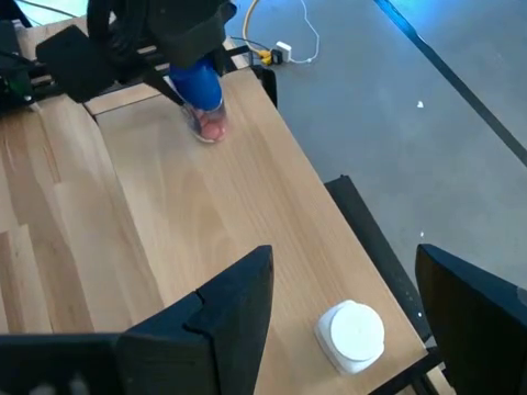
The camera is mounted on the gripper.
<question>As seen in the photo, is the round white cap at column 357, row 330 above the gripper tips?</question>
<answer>no</answer>
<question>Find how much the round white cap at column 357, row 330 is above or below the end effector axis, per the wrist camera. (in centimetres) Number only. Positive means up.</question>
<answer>-12.0</answer>
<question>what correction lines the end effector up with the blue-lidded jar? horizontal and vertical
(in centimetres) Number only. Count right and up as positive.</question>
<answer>[-12.5, 4.1]</answer>
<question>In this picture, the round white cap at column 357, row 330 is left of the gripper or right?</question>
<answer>right</answer>
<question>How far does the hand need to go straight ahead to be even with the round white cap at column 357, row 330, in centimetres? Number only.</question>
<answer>10.4</answer>
